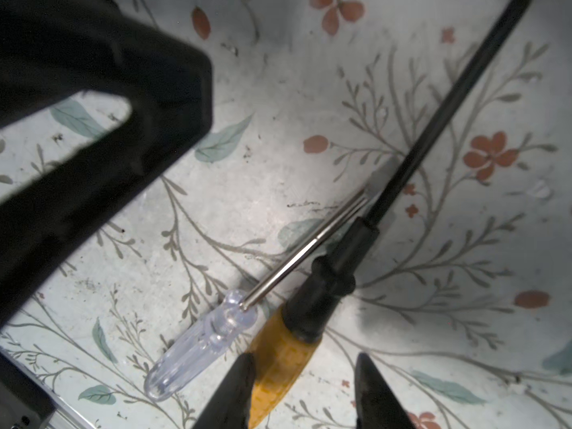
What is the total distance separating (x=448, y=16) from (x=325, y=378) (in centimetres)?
12.7

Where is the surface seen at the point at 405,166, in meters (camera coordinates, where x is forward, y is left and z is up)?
(0.079, -0.036, 0.014)

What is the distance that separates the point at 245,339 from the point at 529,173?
119mm

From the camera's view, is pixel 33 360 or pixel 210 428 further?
pixel 33 360

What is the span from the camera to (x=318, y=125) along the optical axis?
8.5 cm

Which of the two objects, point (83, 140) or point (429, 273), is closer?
point (429, 273)

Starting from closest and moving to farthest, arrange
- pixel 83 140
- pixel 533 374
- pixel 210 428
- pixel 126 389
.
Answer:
pixel 210 428 → pixel 533 374 → pixel 83 140 → pixel 126 389

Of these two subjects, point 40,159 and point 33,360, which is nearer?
point 40,159

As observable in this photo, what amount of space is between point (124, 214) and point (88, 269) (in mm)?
42

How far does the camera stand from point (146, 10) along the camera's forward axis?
0.091 metres

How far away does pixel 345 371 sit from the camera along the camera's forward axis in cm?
11.3

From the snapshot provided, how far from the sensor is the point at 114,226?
0.412ft

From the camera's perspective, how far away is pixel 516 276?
81mm

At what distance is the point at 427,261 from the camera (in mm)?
88

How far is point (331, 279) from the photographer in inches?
3.37

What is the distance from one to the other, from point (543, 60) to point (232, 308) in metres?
0.118

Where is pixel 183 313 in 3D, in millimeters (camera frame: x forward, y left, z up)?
(130, 47, -43)

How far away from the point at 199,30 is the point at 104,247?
0.099 meters

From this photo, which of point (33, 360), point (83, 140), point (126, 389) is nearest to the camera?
point (83, 140)

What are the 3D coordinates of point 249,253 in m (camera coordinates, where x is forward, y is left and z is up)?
(0.108, 0.014, -0.015)

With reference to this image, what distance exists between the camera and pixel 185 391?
0.489 ft

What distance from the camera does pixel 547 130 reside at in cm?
6.7

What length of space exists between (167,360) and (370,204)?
10.7 centimetres
